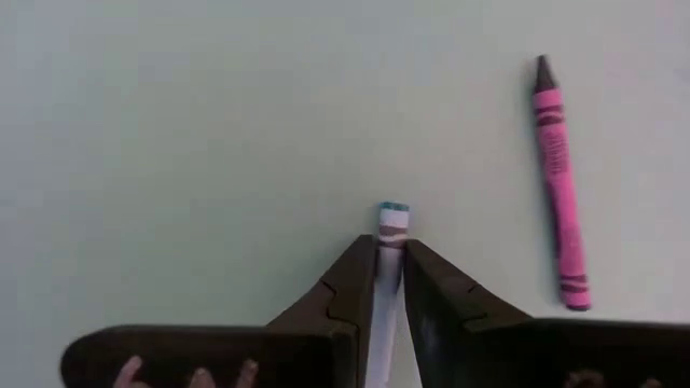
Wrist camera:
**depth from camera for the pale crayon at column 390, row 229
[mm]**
I'd say 105 millimeters.

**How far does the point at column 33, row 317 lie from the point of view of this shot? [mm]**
It's about 84 millimeters away.

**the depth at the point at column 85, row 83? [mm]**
Estimated at 86 millimeters.

